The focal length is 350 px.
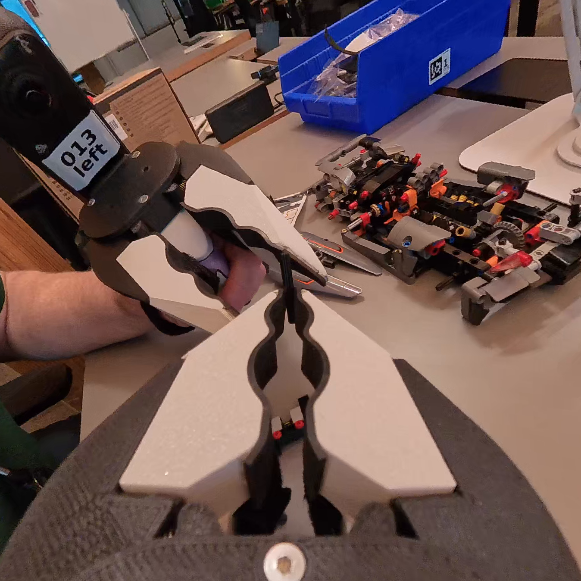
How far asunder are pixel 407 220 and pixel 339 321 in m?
0.20

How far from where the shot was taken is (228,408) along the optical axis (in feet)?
0.25

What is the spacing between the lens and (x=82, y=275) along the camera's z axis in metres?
0.37

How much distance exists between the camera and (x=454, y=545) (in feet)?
0.17

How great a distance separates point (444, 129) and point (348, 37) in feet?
1.01

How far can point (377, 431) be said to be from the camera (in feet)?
0.23

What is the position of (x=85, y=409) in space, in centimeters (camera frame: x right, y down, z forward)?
(-19.7, 11.7, 32.0)

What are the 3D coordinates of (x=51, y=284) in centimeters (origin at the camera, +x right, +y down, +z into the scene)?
(-26.3, -0.3, 38.2)

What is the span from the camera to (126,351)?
0.37m

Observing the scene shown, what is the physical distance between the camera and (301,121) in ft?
2.22

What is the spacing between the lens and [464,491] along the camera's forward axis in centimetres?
6.0

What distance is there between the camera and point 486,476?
0.06 meters

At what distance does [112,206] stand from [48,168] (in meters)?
0.03

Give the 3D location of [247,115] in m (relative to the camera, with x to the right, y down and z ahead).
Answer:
(-0.085, -0.333, 0.718)

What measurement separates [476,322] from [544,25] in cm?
321.0

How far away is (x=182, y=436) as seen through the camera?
70mm

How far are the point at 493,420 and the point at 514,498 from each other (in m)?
0.16

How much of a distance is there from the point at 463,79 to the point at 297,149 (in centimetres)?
26.2
